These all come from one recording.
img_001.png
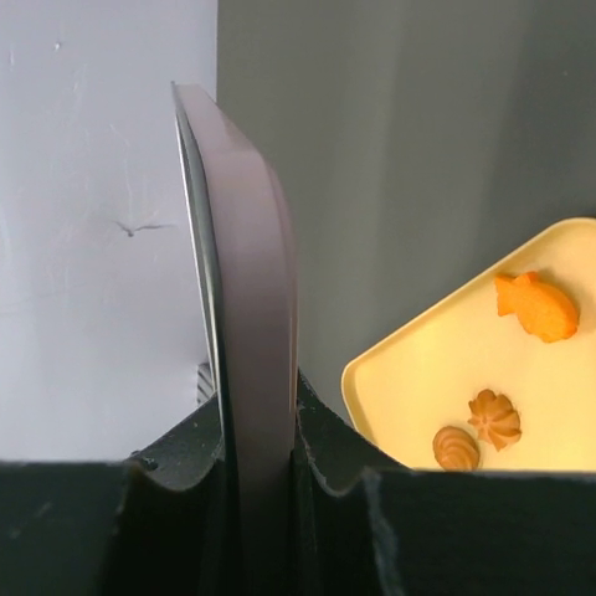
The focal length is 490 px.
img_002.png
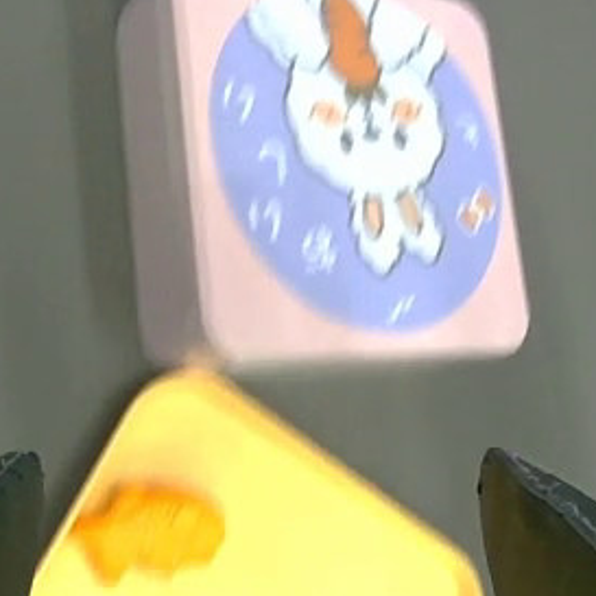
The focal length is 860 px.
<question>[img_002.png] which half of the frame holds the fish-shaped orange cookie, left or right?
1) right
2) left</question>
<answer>2</answer>
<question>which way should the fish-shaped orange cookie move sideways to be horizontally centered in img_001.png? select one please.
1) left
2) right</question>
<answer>1</answer>
